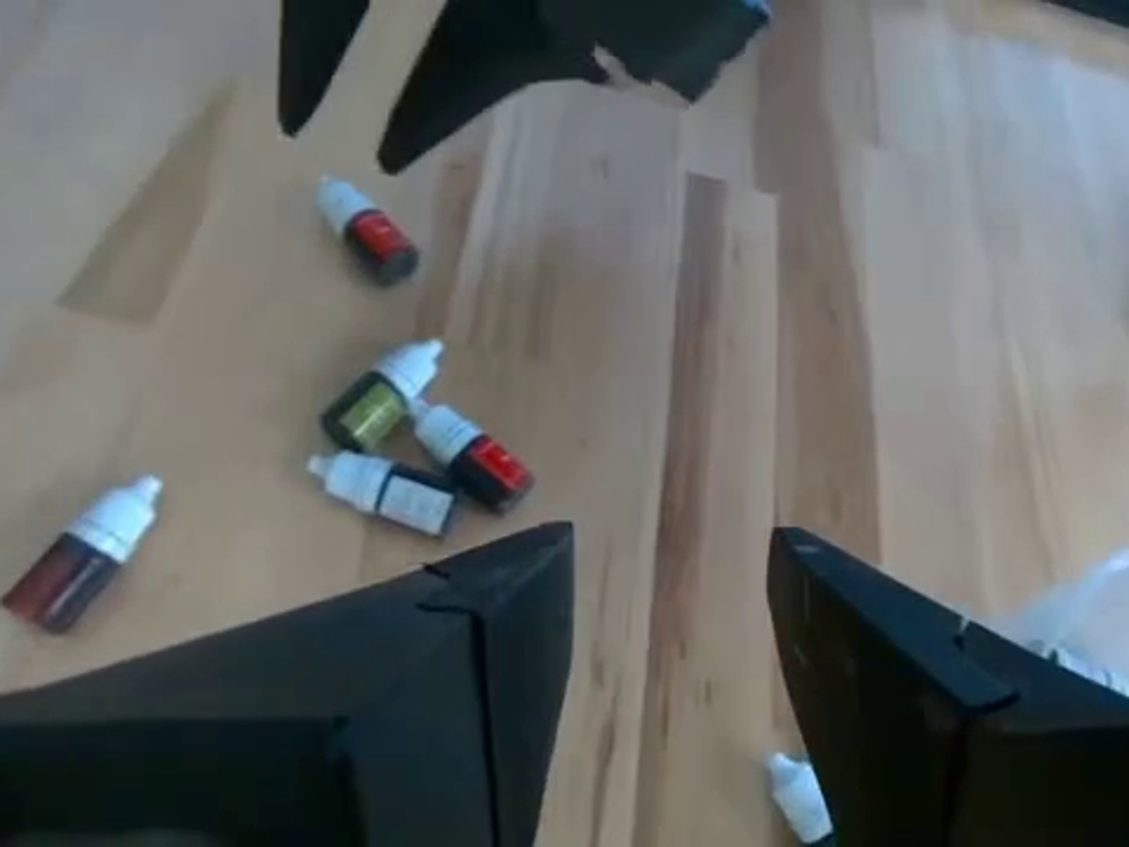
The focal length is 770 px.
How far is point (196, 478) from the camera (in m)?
0.24
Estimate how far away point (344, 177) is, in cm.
29.6
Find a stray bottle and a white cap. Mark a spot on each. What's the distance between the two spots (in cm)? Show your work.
Stray bottle: pixel (74, 568), depth ≈ 20.5 cm
White cap: pixel (111, 528), depth ≈ 21.2 cm
Offset across the image ≈ 1.1 cm
Depth offset = 21.2 - 20.5 = 0.7 cm
Distance = sqrt(offset across the image^2 + depth offset^2) = sqrt(1.1^2 + 0.7^2) = 1.3 cm
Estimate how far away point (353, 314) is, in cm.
27.3
